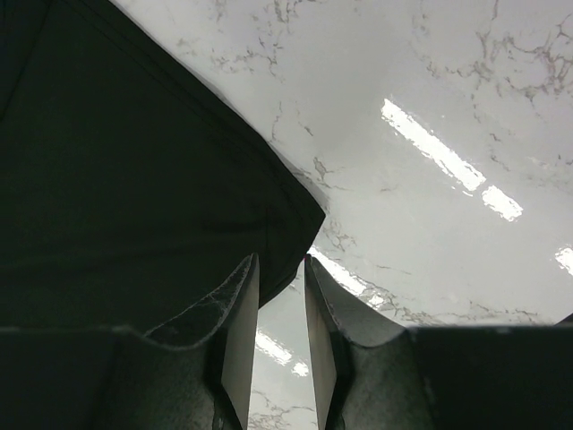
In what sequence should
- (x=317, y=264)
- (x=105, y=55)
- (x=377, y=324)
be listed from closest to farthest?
(x=377, y=324), (x=317, y=264), (x=105, y=55)

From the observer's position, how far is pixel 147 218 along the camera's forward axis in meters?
0.230

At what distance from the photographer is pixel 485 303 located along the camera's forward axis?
21.3 cm

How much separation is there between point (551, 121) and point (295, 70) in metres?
0.132

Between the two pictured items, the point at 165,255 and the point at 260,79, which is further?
the point at 165,255

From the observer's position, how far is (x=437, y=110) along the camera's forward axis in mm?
180

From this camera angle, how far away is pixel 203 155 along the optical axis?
20.7cm

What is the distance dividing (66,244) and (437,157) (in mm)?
252

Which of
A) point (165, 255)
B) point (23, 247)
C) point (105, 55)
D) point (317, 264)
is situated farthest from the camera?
point (23, 247)

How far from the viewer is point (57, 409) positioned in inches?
1.18

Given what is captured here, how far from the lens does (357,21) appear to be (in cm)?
17.2

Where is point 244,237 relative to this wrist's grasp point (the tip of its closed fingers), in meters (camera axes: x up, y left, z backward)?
(0.007, 0.023, -0.072)

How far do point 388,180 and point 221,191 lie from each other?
98 millimetres

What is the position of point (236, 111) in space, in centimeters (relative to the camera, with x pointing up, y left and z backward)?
(5.9, 2.7, -19.9)

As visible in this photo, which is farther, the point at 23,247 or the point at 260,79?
the point at 23,247

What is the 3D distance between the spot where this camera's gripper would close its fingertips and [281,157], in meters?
0.077

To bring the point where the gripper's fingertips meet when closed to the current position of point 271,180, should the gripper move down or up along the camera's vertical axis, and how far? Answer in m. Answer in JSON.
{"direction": "up", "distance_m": 0.041}

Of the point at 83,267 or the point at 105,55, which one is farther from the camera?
the point at 83,267

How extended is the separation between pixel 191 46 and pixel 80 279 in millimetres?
185

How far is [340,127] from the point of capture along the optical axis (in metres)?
0.192

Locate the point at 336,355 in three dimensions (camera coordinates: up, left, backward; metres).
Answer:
(-0.024, -0.009, -0.061)

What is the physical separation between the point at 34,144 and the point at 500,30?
276 millimetres

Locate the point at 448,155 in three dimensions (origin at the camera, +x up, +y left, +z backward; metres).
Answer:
(0.032, -0.088, -0.187)

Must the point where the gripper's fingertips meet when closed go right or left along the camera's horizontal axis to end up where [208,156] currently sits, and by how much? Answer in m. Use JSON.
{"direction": "left", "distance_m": 0.043}

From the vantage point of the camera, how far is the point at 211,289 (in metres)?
0.242

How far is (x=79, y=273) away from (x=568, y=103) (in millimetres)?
319

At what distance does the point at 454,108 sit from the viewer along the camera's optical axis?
17.8 centimetres
